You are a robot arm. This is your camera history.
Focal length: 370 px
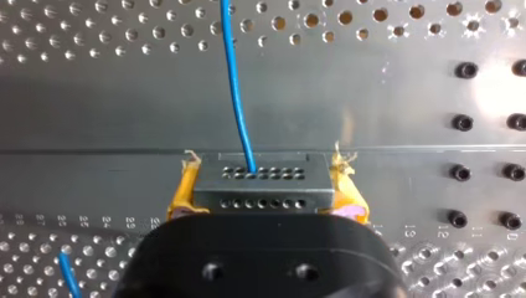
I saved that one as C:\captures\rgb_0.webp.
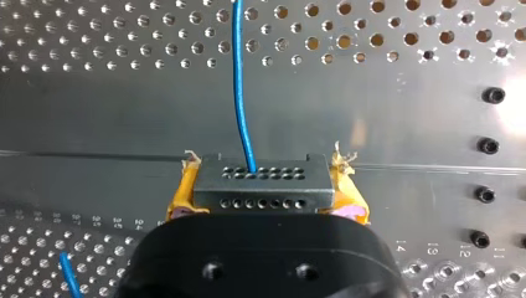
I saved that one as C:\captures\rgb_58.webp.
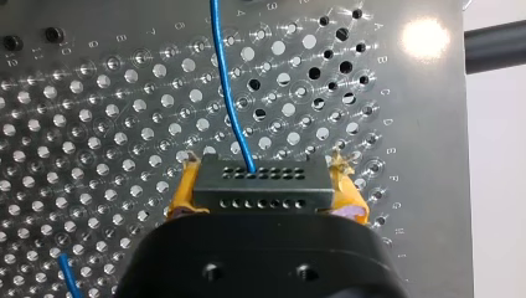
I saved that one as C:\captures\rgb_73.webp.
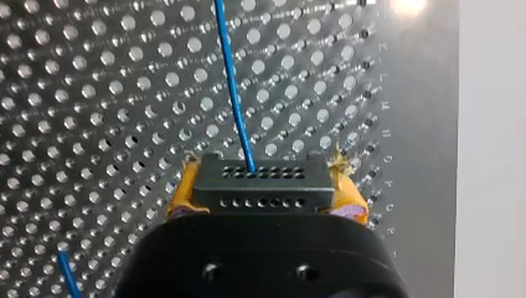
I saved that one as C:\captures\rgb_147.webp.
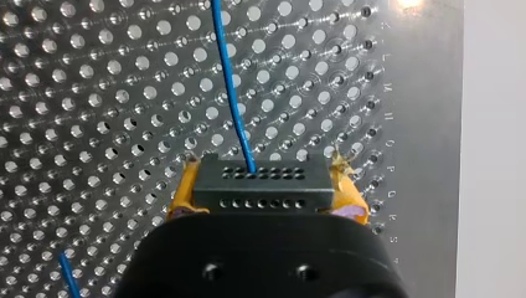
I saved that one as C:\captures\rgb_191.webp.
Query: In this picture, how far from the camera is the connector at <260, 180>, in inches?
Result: 4.7
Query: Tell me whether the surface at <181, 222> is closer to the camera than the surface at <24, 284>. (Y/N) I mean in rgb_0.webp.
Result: Y
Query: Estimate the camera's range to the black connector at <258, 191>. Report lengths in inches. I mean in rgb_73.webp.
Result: 4.3
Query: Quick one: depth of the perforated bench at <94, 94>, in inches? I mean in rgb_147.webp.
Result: 10.4
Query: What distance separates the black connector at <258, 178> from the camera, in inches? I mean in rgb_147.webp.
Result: 4.7
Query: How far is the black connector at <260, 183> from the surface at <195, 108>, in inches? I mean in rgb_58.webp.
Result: 6.7
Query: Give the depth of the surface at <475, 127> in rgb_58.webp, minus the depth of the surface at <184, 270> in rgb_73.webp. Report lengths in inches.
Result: 6.2
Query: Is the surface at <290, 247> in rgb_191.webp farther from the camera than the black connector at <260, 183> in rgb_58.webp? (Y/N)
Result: N
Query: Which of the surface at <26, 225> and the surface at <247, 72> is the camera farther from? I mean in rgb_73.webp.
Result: surface at <26, 225>
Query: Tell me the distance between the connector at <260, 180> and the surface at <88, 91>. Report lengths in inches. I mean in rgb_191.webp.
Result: 7.7
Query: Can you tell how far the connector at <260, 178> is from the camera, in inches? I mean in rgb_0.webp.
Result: 4.5
